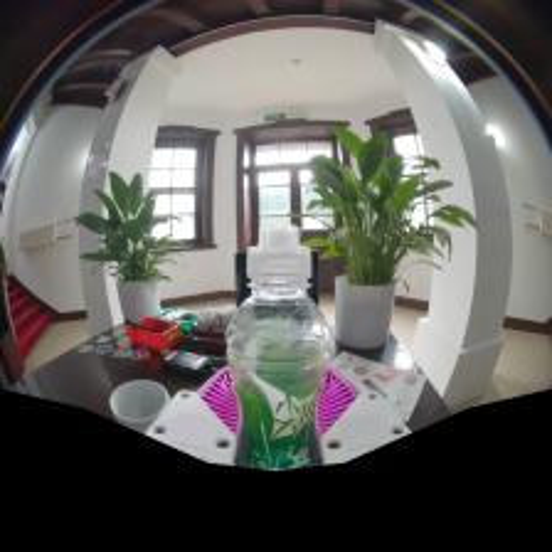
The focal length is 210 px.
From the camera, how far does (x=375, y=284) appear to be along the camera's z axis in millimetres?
489

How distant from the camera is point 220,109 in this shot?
2689 millimetres

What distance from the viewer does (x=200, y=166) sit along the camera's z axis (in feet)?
10.485

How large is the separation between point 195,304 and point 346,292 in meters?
3.249

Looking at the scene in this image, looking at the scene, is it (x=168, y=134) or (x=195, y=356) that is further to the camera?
(x=168, y=134)

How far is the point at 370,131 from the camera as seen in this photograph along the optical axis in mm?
2628

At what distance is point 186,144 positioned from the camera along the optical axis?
9.661 feet

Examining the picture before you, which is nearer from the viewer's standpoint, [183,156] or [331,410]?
[331,410]

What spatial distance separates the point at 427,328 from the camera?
107.2 centimetres

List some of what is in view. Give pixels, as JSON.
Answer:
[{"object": "clear water bottle", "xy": [279, 341]}, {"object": "dark table", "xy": [87, 375]}]

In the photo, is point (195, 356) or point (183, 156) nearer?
point (195, 356)

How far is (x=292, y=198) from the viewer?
3.444 meters

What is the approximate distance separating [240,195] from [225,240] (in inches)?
30.26

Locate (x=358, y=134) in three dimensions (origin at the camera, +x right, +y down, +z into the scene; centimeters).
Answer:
(129.9, -224.9, 271.5)

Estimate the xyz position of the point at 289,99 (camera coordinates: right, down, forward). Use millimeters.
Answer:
(193, -2777, 2551)

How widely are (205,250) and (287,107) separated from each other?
2817mm

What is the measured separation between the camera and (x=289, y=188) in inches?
135.06

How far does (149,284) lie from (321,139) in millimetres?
3704
